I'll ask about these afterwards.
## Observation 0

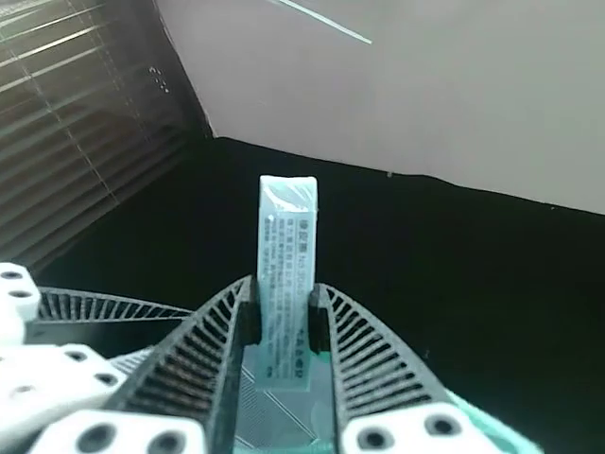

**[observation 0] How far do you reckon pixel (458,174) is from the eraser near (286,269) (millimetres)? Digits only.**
408

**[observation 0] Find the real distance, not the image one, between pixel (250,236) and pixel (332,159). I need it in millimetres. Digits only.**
169

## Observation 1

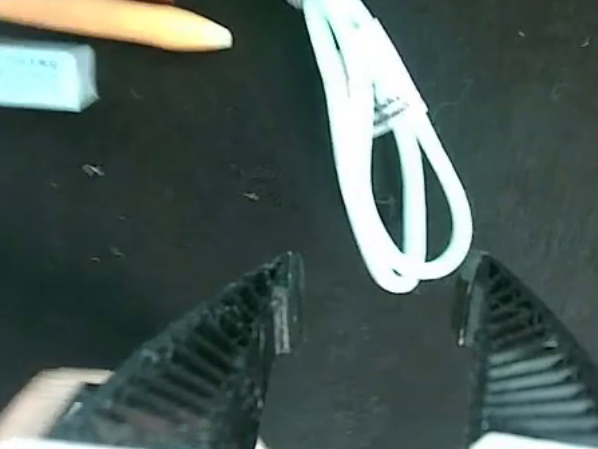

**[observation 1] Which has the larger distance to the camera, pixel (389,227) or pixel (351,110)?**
pixel (389,227)

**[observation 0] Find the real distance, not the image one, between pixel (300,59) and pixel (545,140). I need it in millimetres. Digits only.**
280

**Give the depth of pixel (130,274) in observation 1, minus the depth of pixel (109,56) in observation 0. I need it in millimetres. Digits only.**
-405

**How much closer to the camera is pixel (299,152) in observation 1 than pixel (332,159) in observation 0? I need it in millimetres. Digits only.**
418

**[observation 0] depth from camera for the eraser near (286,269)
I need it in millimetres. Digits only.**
129

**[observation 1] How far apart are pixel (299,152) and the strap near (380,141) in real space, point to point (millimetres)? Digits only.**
28

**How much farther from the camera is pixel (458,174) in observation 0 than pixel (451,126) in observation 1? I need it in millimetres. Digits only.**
289

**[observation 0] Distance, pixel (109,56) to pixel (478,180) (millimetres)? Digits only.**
533

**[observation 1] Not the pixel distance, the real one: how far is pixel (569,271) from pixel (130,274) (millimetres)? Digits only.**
158

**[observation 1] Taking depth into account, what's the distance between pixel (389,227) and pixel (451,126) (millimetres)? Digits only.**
41

